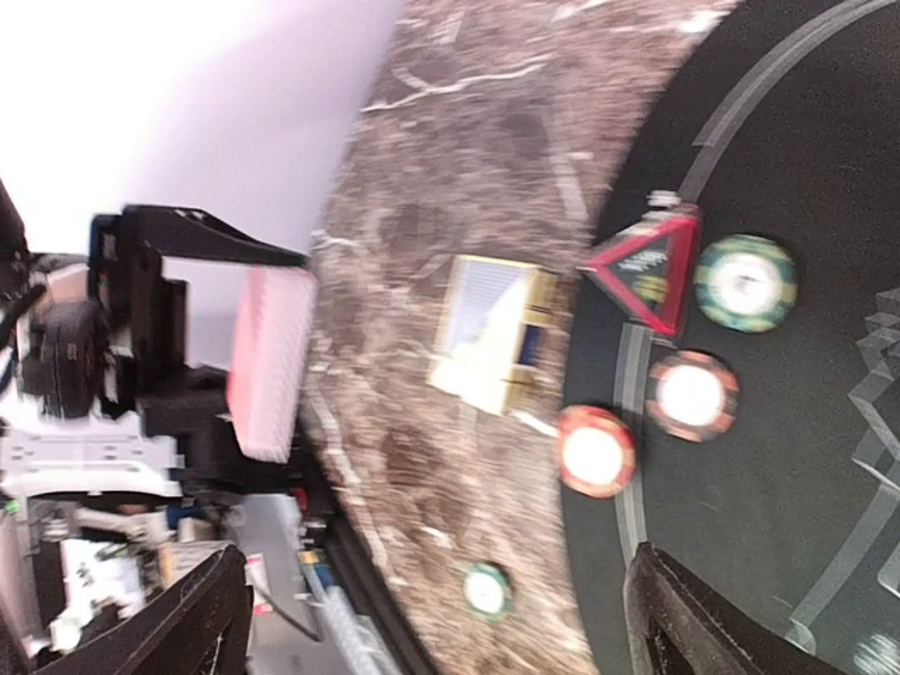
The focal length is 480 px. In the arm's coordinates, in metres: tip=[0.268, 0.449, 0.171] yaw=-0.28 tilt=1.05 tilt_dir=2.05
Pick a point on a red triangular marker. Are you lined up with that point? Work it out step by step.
Red triangular marker: pixel (650, 263)
Going straight down, the gripper lands at: (700, 500)
Offset right in the image ~ -0.012 m
Offset up in the image ~ 0.115 m
Image right, in the arm's axes = (cos(yaw), sin(yaw)) = (cos(-0.28), sin(-0.28)) = (0.961, -0.276)
Image up, in the arm's axes = (-sin(yaw), cos(yaw)) = (0.276, 0.961)
Move = offset right * image right + offset up * image up = -0.012 * (0.961, -0.276) + 0.115 * (0.276, 0.961) = (0.020, 0.114) m
Target = tip + move = (0.268, 0.449) + (0.020, 0.114) = (0.288, 0.563) m
Distance to move = sqrt(0.020**2 + 0.114**2) = 0.116 m
Lined up (within 0.02 m)? 0.116 >= 0.02, so no
